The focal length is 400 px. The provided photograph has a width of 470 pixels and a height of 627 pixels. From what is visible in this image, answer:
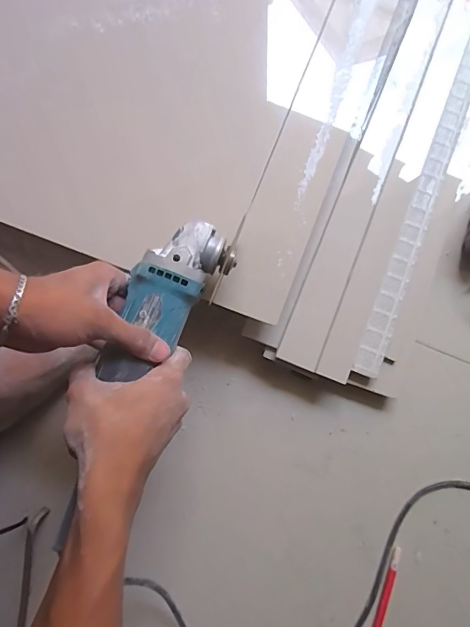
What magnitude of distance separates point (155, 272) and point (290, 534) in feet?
1.19

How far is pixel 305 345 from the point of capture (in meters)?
0.49

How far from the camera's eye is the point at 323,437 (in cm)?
51.9

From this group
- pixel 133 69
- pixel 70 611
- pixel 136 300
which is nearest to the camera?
pixel 70 611

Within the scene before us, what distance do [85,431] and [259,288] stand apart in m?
0.23

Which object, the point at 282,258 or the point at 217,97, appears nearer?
the point at 282,258

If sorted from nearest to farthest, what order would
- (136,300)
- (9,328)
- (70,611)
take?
(70,611) < (9,328) < (136,300)

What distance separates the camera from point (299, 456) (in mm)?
516

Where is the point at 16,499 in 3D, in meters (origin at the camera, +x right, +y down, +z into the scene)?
(-0.265, 0.226, 0.542)

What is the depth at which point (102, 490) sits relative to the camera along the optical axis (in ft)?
1.03

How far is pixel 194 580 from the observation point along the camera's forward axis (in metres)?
0.50

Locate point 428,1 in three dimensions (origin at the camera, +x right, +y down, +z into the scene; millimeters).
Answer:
(273, -441, 517)

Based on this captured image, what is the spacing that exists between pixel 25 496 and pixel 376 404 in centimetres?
45.4

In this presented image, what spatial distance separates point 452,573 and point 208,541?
0.30 metres

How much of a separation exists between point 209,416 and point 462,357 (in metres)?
0.34

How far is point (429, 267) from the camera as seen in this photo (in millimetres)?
523

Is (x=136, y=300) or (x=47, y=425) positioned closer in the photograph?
(x=136, y=300)

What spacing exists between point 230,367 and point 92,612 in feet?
0.95

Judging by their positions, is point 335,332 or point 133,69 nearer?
point 335,332

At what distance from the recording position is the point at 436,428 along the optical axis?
1.661ft

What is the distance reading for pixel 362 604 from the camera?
1.628 ft

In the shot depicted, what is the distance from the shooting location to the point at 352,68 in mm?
482

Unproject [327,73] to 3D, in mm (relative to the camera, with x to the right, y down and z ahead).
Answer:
(117, -302, 476)
